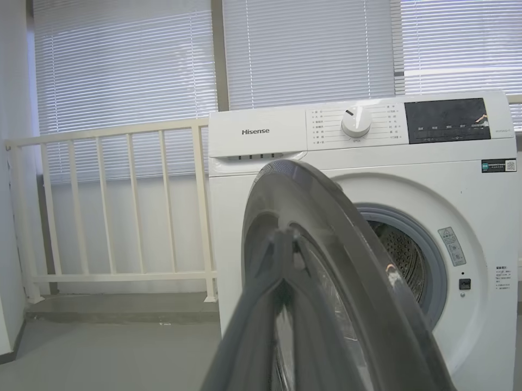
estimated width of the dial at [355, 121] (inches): 2.1
